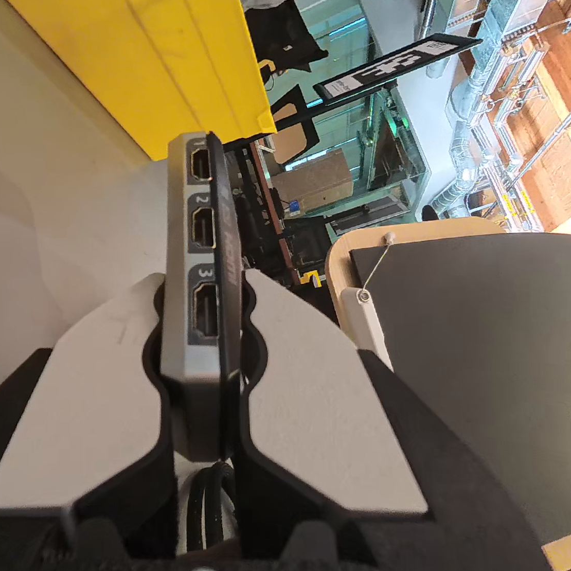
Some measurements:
Between the grey HDMI switch seen at (194, 274) and the surface at (140, 96), the one closer to the camera is the grey HDMI switch seen at (194, 274).
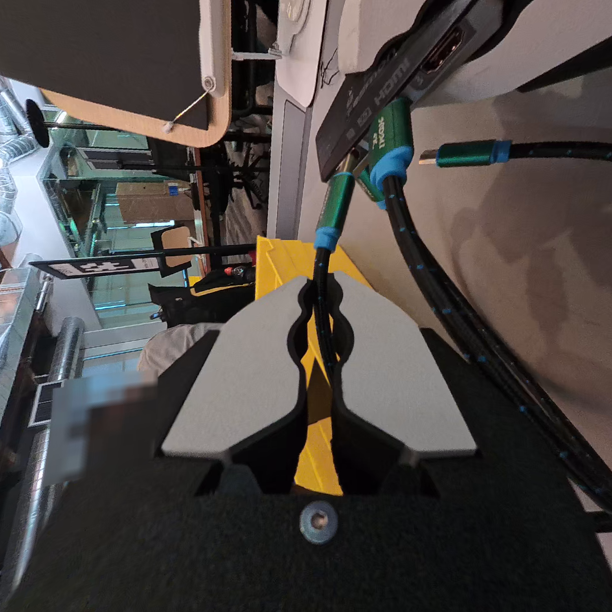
Between the surface at (480, 285) and the grey table seen at (559, 292), the one closer to the camera is the grey table seen at (559, 292).
